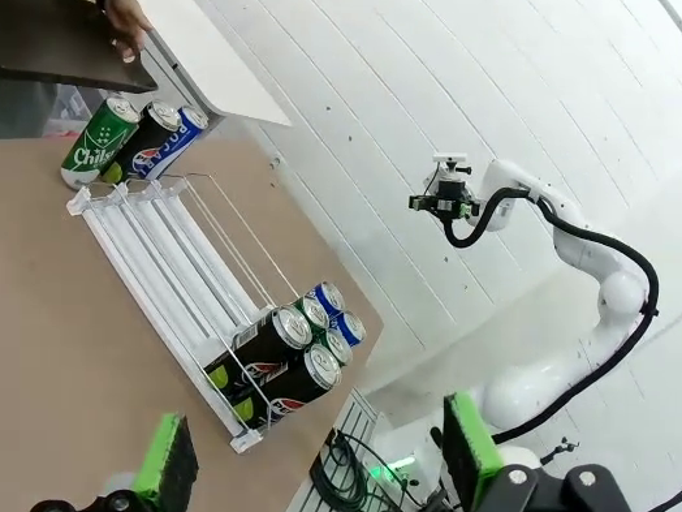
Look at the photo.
nearest to cam (the spot at pixel x=313, y=112|the spot at pixel x=367, y=440)	The spot at pixel x=367, y=440.
camera range to the spot at pixel x=164, y=134	2.0 feet.
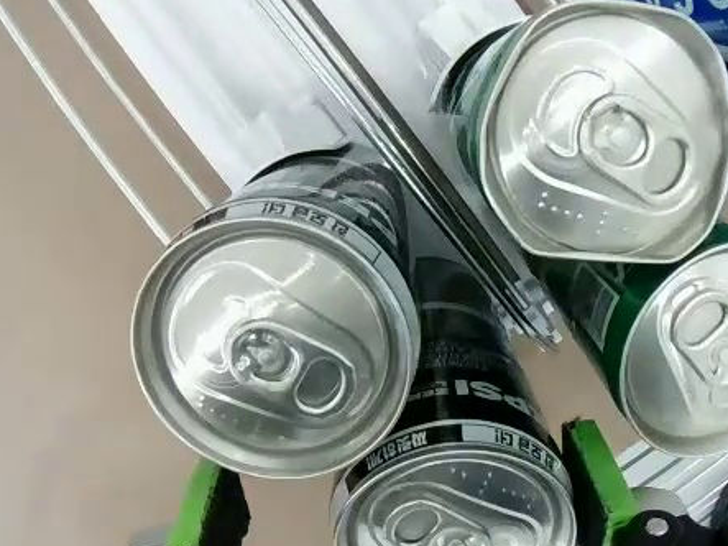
nearest to cam (the spot at pixel x=345, y=444|the spot at pixel x=322, y=510)	The spot at pixel x=345, y=444.
camera range to the spot at pixel x=234, y=112	0.8 feet.
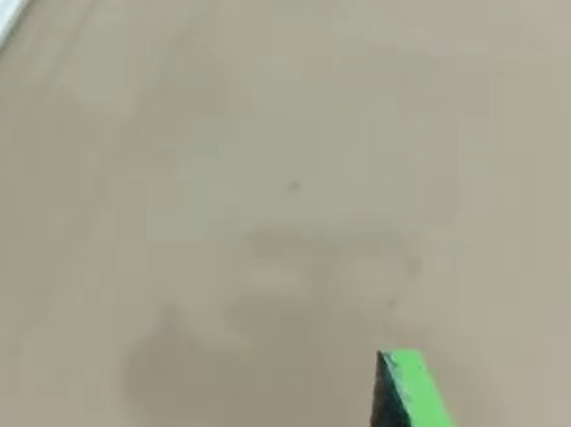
camera range to the spot at pixel x=283, y=112	1.3 feet.
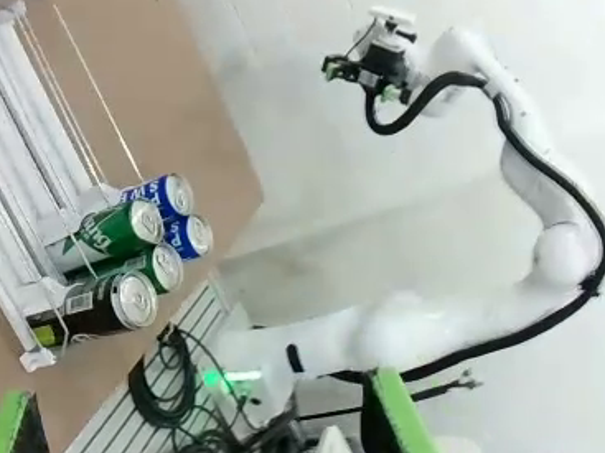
camera range to the spot at pixel x=295, y=22	6.3 feet.
